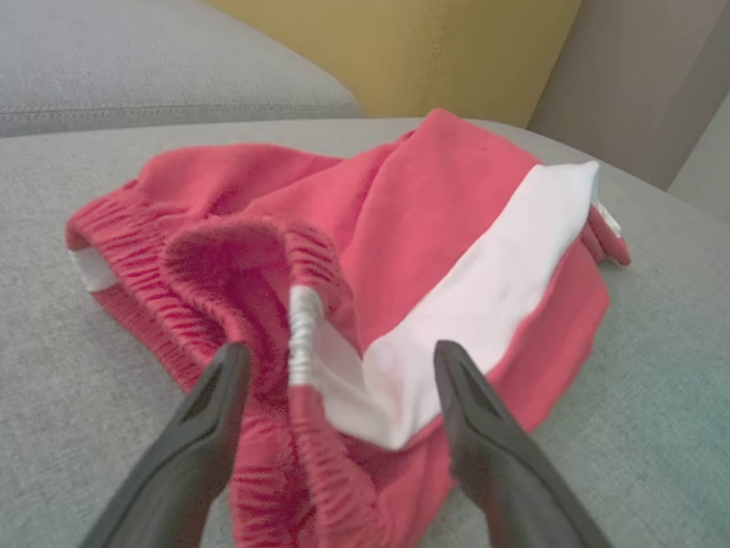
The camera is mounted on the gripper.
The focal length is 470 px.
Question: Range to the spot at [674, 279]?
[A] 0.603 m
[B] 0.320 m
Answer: B

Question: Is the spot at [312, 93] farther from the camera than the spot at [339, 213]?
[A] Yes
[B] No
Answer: A

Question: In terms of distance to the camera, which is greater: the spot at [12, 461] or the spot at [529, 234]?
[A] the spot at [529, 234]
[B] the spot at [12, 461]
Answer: A

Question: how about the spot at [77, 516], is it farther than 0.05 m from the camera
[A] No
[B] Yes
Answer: B

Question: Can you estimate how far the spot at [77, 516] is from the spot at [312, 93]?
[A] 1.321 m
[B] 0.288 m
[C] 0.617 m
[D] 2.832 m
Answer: C

